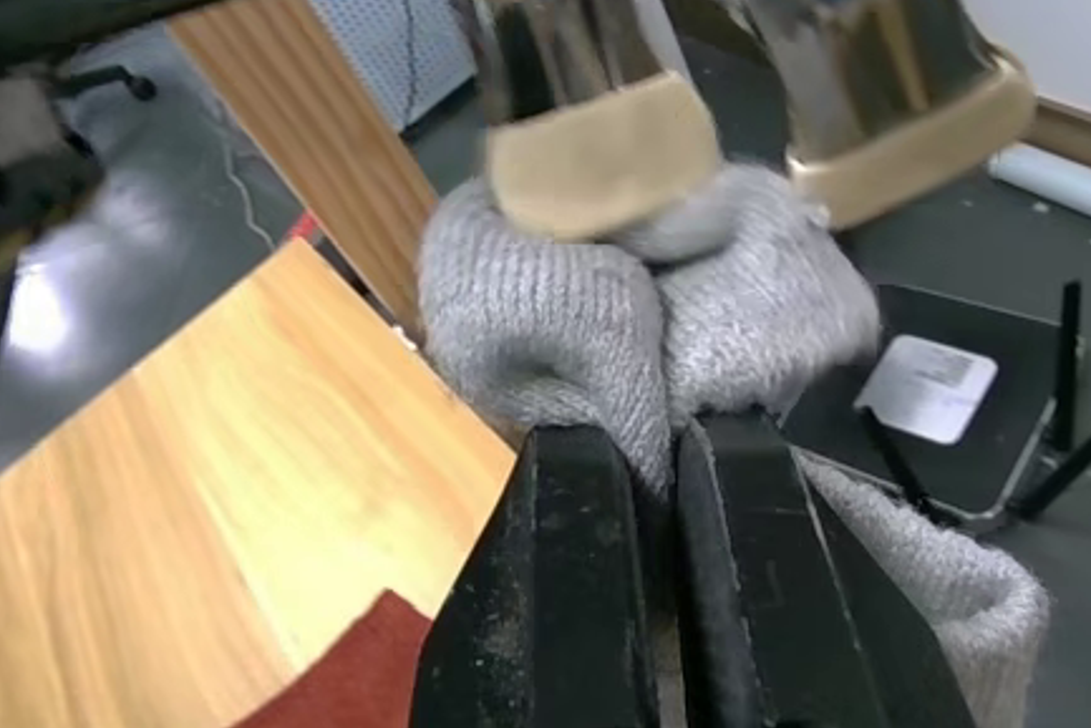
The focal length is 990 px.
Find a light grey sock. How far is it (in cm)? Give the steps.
Position in the image: (540, 326)
Edge pixels: (418, 269), (664, 385)
Apparent size = sqrt((664 - 418)^2 + (385 - 269)^2) = 272 px
True size: about 2.6 cm
Depth = focal length * true size / apparent size = 990 * 2.6 / 272 = 9.5 cm
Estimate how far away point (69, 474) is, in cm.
44.9
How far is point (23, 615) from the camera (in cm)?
40.0
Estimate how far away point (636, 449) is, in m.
0.086
